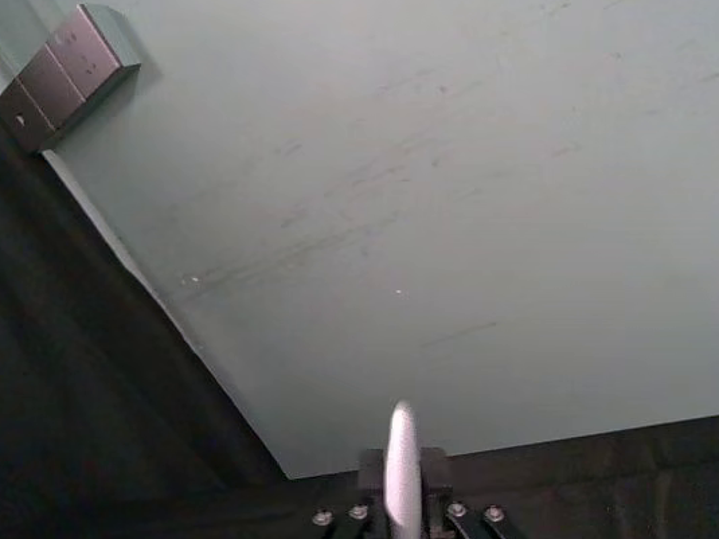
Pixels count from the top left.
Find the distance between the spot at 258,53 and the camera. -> The image puts the spot at 258,53 at a depth of 0.662 m.
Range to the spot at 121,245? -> The depth at the spot at 121,245 is 0.908 m.
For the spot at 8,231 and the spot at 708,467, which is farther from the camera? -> Of the spot at 8,231 and the spot at 708,467, the more distant from the viewpoint is the spot at 8,231.
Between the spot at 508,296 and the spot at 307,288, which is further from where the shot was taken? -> Depth comparison of the spot at 307,288 and the spot at 508,296: the farther is the spot at 307,288.
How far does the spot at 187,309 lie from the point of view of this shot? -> The depth at the spot at 187,309 is 0.926 m.
